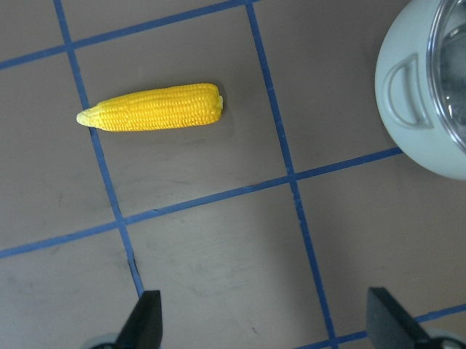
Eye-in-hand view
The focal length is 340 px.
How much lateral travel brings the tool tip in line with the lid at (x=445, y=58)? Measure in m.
0.239 metres to the right, more or less.
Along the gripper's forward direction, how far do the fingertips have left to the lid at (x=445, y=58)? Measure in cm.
Around 25.8 centimetres to go.
